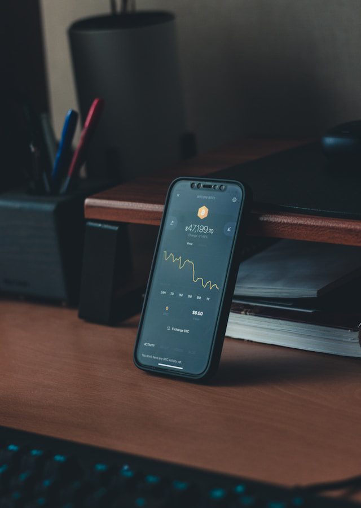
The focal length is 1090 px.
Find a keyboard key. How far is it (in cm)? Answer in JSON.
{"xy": [62, 467], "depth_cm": 63.3}
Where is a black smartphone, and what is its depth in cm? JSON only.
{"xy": [193, 277], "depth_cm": 76.6}
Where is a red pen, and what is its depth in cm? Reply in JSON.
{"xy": [83, 144], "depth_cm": 90.4}
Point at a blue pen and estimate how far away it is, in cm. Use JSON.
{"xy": [64, 148], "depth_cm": 90.0}
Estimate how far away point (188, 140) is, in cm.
103.6
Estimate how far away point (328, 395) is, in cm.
72.2
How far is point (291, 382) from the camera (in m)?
0.742
